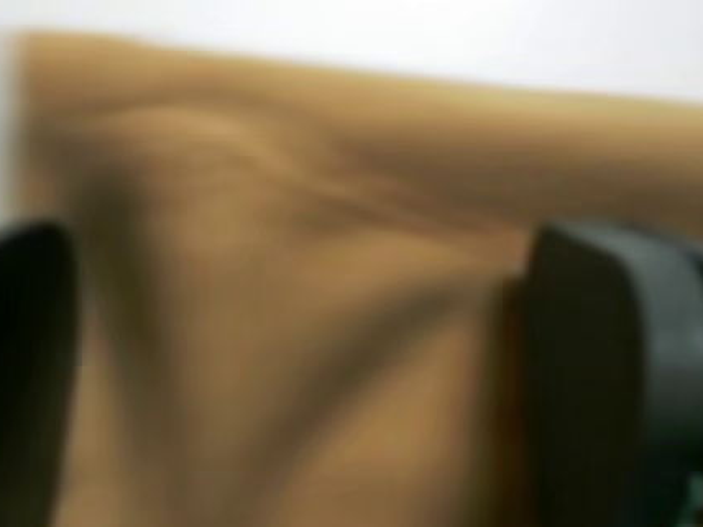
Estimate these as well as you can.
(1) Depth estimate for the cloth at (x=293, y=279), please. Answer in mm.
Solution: I'd say 117 millimeters.
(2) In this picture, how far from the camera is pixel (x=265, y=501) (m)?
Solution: It's 0.111 meters away.
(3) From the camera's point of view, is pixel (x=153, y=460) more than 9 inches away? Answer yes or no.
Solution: no
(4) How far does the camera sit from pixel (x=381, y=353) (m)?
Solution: Pixel (x=381, y=353) sits about 0.118 meters away.
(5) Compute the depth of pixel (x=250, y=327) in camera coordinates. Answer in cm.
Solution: Approximately 11.5 centimeters.
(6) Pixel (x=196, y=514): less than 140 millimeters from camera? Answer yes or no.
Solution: yes
